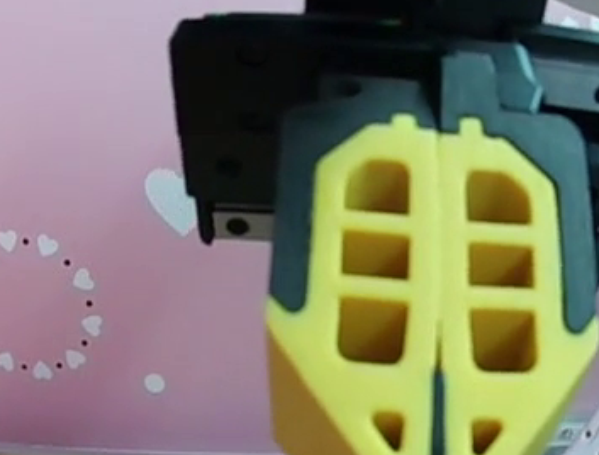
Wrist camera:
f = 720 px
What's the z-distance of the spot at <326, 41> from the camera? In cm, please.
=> About 13.3cm.
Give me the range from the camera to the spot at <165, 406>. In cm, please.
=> 74.3cm.
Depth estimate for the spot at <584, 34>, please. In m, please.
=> I'd say 0.140m.
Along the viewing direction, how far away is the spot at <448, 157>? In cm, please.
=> The spot at <448, 157> sits about 11.7cm away.
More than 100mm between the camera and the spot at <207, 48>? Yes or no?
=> yes
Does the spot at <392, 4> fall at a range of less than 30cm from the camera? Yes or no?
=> yes
